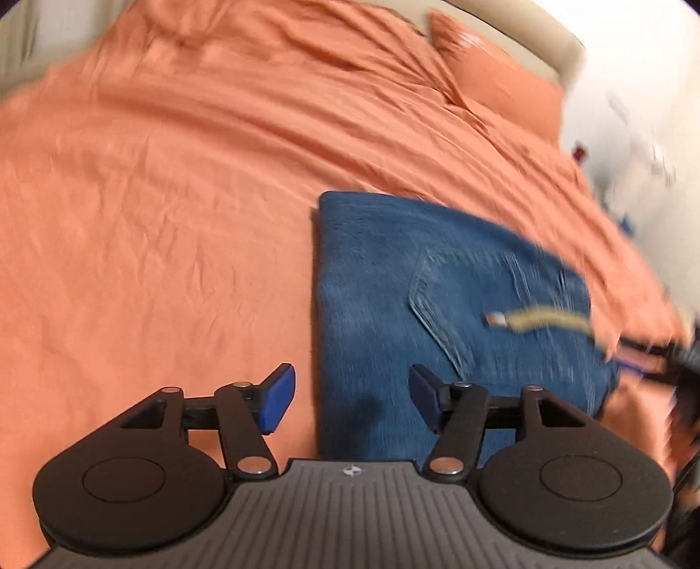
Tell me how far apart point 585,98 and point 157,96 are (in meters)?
1.928

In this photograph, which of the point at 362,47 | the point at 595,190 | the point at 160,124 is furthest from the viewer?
the point at 595,190

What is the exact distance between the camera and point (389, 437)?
0.154 meters

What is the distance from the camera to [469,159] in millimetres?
527

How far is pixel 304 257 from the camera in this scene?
0.270 m

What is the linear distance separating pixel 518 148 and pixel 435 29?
57.2 centimetres

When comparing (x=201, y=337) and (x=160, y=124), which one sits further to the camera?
(x=160, y=124)

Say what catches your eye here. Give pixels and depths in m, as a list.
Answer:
- orange bedspread (175, 219): 0.243 m

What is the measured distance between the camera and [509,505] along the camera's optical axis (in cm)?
4.4

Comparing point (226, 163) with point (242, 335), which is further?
point (226, 163)

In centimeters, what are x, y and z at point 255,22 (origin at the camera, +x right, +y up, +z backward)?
(-22.8, 64.6, -54.8)

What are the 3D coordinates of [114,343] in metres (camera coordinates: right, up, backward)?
(-0.153, -0.033, -0.166)

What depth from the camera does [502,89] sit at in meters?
0.873

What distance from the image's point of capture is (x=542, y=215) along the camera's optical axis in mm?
519

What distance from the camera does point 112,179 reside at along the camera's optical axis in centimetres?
23.5

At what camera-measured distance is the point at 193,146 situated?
0.294 metres

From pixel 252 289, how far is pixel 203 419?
0.156 metres

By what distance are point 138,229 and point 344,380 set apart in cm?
20.8
